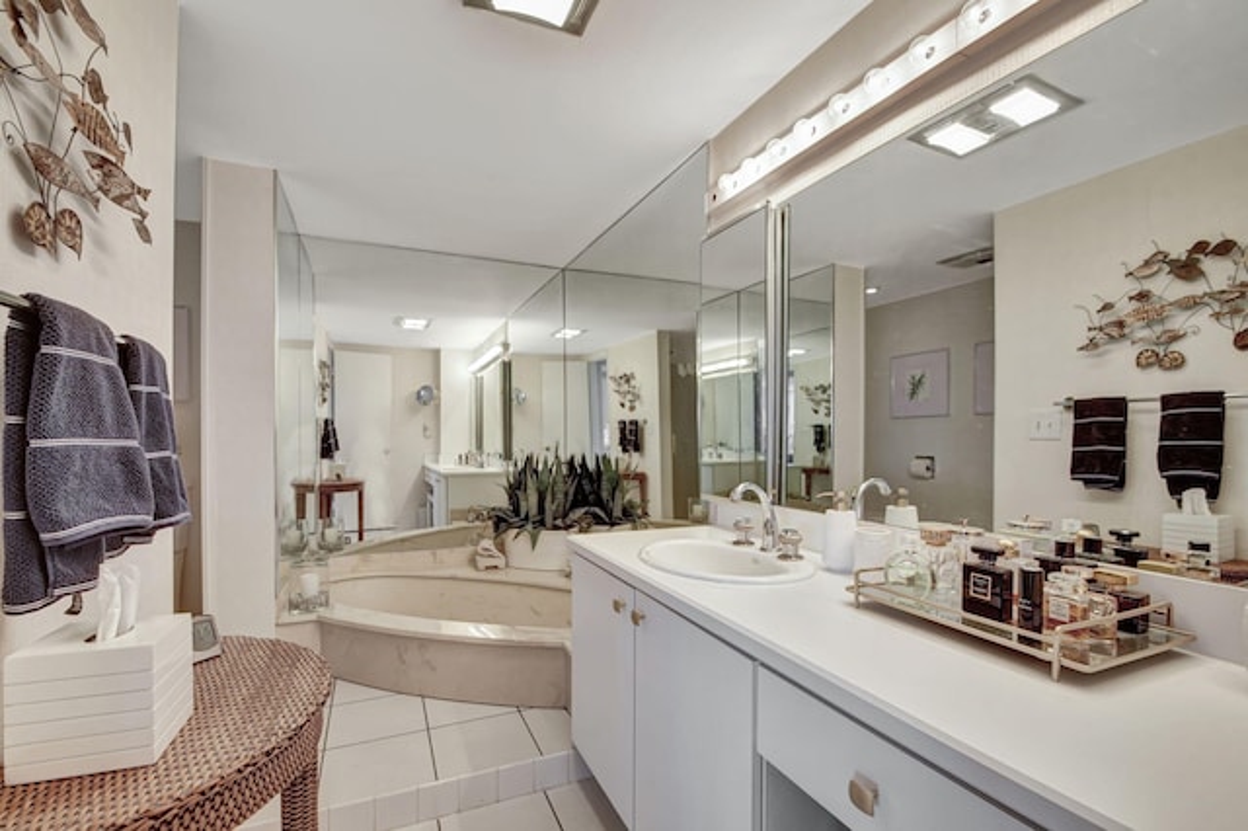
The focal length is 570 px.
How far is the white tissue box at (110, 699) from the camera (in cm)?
72.4
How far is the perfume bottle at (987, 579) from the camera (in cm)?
96.9
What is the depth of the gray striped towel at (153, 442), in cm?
103.0
